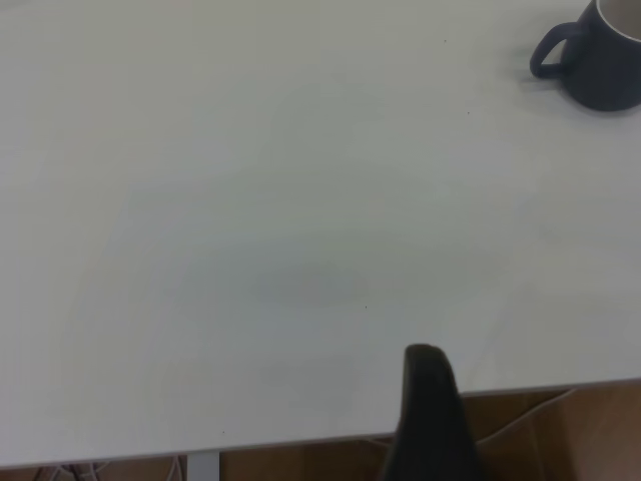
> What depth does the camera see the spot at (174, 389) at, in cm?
about 46.4 centimetres
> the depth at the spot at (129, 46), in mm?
about 609 millimetres
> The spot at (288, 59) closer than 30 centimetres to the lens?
no
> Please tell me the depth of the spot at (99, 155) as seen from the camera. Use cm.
about 55.4 centimetres
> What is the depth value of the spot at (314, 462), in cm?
about 129.7 centimetres
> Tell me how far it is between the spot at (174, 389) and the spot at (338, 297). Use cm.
about 14.4 centimetres
